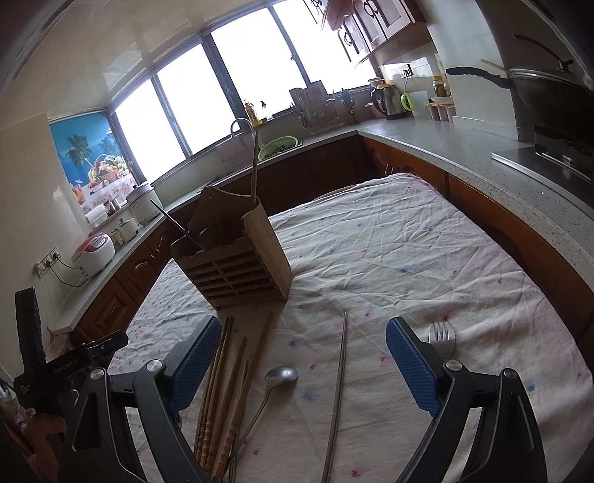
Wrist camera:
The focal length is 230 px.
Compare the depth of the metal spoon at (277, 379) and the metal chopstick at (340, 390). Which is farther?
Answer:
The metal spoon
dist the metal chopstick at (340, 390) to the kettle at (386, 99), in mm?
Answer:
Approximately 1506 mm
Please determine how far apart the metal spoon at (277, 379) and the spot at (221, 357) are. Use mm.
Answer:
Approximately 96 mm
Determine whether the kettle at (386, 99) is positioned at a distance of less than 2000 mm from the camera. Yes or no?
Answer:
Yes
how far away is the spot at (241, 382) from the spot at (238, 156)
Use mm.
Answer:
Approximately 1895 mm
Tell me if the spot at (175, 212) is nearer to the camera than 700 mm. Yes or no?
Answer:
No
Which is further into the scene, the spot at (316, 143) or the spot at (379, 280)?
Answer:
The spot at (316, 143)
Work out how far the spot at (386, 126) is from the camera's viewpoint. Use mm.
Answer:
Approximately 981 mm
